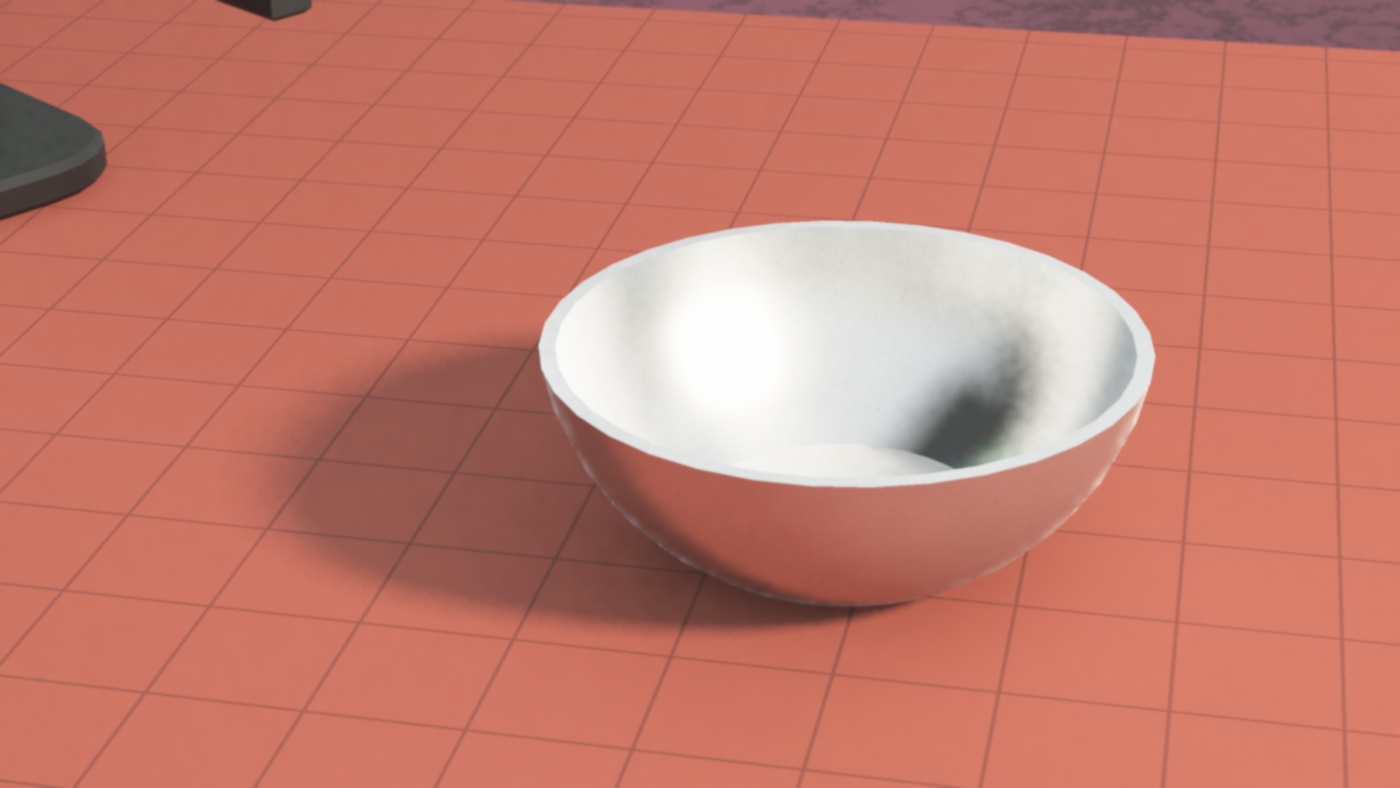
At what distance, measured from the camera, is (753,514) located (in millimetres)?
396

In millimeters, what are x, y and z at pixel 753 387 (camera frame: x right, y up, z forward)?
(10, 1, 481)

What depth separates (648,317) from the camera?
1.546ft

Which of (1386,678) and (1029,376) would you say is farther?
(1029,376)

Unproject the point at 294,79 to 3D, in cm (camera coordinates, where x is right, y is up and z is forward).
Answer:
(-11.2, 8.7, 68.4)

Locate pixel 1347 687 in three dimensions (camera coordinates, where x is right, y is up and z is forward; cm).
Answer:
(10.7, -4.9, 40.9)

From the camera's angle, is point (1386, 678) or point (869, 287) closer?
point (1386, 678)

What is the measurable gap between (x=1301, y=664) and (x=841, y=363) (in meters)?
0.113

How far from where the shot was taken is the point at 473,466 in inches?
18.95

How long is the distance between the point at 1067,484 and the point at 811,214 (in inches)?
7.85

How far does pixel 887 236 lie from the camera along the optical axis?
1.581ft

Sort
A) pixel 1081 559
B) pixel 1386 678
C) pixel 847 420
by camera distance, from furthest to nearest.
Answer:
pixel 847 420 > pixel 1081 559 > pixel 1386 678

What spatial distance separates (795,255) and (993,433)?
0.173ft

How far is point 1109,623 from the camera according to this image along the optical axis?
0.428 metres

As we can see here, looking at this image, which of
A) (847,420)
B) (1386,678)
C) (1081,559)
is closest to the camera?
(1386,678)

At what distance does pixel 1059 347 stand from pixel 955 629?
0.215 feet

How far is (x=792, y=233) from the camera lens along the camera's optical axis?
1.583 ft

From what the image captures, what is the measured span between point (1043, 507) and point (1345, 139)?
0.266 m

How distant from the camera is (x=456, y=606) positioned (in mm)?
435

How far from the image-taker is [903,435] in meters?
0.477

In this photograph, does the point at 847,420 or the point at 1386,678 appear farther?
the point at 847,420

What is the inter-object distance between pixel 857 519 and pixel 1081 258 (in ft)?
0.632

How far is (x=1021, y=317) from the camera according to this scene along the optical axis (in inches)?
18.54
